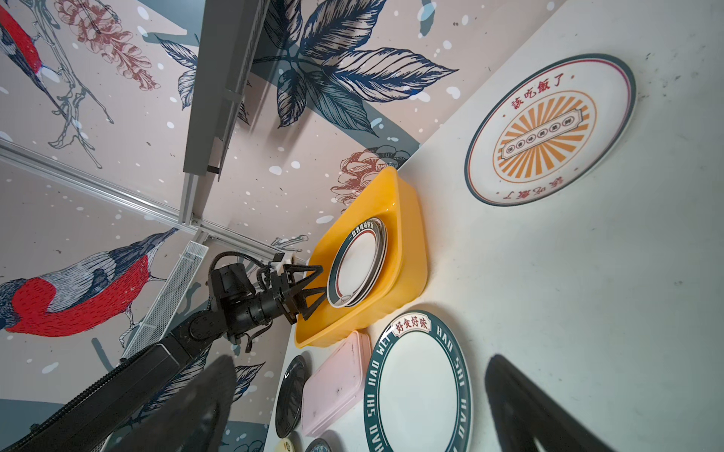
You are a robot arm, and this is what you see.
Will a move to the left bring the gripper farther from the pink box near (333,393)? Answer yes or no. Answer: No
Against the top plate near (556,123), is the pink box near (333,393) positioned right or left in this shot? Answer: Left
With respect to the picture, does the top plate near (556,123) head down or up to reach the pink box near (333,393)? Answer: Down
